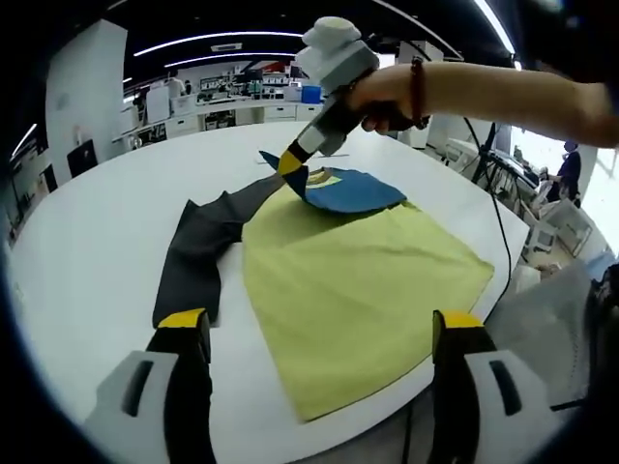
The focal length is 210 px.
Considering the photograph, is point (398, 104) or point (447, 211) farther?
point (447, 211)

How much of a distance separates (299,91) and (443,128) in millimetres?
3827

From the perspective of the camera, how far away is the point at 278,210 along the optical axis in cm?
34.0

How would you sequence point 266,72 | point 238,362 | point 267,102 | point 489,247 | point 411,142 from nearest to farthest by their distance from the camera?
point 238,362 → point 489,247 → point 267,102 → point 411,142 → point 266,72

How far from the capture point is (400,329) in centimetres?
19.2

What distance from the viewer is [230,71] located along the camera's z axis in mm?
4538

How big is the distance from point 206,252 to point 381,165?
1.762ft

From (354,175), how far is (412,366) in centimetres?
42.1

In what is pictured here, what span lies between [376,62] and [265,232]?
258 millimetres

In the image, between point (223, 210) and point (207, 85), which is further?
point (207, 85)

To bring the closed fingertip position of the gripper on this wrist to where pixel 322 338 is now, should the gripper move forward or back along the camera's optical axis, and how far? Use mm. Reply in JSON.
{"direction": "forward", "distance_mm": 57}

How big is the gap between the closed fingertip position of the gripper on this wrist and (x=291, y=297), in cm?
10.0

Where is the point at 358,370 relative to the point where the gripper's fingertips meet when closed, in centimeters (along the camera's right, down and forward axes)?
(4.0, 8.4, 3.1)

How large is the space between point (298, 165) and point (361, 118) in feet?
0.30

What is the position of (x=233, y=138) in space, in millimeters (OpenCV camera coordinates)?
(-341, -359, 719)

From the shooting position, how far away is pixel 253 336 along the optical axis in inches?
6.91

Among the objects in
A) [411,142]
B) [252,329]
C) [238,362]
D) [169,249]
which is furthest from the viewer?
[411,142]

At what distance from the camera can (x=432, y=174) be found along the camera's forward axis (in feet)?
1.98

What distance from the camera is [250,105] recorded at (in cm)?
203.3

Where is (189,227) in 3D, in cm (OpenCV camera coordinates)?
(-19.6, 0.0, 26.7)

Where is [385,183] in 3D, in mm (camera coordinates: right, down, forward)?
(169, -112, 487)

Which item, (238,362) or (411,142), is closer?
(238,362)

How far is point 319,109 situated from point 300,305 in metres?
2.69

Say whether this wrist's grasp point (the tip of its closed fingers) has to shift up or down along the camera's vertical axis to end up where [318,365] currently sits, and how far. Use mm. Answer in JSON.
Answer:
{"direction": "down", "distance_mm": 78}

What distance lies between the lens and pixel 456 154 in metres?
2.44

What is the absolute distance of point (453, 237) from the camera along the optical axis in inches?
13.05

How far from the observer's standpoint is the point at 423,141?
13.548 ft
